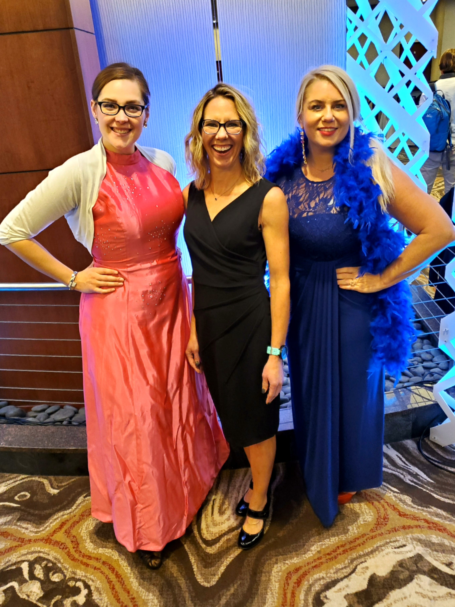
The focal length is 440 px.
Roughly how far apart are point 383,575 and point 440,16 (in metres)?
10.2

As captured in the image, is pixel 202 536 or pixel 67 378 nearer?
pixel 202 536

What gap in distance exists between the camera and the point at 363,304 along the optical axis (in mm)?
1580

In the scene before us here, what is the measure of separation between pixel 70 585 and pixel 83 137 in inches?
74.2

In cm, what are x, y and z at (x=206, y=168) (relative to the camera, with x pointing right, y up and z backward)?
(-7, 45, -145)

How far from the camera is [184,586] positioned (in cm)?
156

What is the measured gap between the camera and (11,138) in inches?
83.9

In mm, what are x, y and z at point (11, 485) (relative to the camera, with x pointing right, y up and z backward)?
(-1039, -878, -2115)

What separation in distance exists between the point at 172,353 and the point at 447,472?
1374 millimetres

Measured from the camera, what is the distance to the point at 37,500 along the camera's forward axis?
79.2 inches

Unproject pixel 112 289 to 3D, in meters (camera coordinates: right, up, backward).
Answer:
(-0.40, 0.05, -1.53)

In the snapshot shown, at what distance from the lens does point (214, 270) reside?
1444mm

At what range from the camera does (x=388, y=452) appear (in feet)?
7.00

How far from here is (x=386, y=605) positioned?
144 cm

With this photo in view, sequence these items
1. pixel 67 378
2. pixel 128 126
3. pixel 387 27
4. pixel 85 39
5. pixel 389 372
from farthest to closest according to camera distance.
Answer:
pixel 387 27, pixel 67 378, pixel 85 39, pixel 389 372, pixel 128 126

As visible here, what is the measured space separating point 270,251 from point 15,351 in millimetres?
1923

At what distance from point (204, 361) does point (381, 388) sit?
69 cm

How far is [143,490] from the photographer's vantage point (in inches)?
62.2

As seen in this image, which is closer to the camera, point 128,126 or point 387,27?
point 128,126

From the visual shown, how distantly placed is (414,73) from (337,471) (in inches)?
74.9

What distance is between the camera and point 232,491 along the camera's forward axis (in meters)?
1.98

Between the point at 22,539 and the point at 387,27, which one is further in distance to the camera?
the point at 387,27

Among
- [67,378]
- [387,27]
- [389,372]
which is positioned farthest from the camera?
[387,27]
